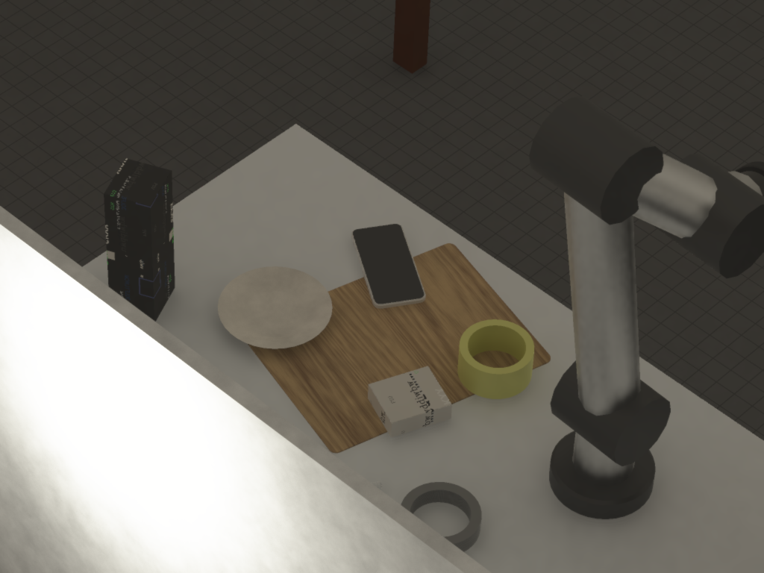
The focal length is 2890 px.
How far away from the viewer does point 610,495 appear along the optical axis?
3600 mm

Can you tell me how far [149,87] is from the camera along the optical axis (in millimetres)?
5232

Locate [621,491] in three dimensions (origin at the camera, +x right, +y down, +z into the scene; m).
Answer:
(0.299, 0.255, 3.605)

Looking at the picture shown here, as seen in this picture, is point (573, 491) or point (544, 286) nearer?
point (573, 491)

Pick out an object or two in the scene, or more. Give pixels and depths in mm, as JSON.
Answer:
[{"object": "box", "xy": [409, 401], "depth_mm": 3705}, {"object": "phone", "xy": [388, 265], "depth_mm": 3905}]

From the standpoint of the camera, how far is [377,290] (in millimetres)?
3871

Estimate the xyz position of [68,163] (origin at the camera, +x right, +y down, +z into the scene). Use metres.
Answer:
(-0.551, -0.216, 5.085)

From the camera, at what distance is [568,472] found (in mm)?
3624

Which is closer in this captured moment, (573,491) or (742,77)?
(573,491)

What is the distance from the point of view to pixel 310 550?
3184 millimetres

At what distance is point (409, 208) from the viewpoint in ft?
13.121

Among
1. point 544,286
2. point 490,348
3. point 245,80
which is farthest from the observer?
point 245,80

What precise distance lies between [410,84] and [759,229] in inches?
80.95

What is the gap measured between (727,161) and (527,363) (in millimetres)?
1509

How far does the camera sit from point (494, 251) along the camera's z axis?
4.966 m

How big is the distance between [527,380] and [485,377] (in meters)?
0.065

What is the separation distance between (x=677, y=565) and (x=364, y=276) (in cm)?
61.9

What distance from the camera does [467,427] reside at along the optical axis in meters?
3.718
